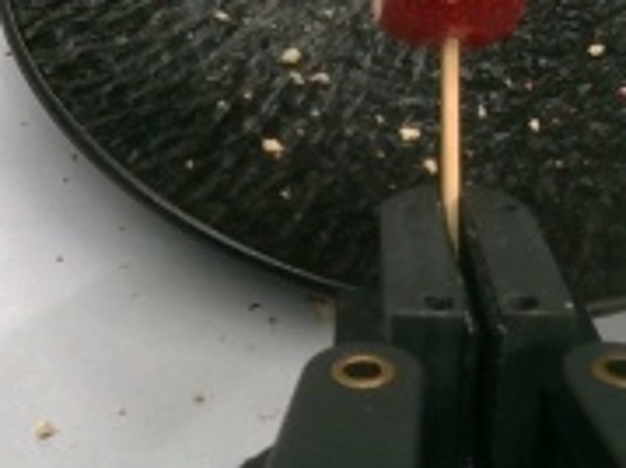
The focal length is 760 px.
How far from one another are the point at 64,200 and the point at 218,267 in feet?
0.12

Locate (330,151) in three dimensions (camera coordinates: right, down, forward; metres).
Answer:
(0.004, -0.018, 0.167)

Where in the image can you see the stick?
(449, 120)

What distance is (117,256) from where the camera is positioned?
161 mm

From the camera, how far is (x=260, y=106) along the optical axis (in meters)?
0.17

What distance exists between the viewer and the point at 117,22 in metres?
0.17

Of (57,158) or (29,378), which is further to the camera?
(57,158)

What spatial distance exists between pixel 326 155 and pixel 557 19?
0.09m

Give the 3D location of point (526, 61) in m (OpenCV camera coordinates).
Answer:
(0.057, -0.046, 0.197)

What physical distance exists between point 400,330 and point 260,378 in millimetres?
77

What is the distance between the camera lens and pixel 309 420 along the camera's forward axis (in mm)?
65

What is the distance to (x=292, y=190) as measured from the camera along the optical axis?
15.6cm

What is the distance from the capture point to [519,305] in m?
0.08

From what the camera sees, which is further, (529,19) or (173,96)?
(529,19)

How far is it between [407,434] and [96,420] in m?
0.09

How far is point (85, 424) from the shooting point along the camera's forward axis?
0.14 meters

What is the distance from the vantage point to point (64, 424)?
14.1 cm

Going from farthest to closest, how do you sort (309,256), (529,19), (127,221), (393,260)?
(529,19), (127,221), (309,256), (393,260)
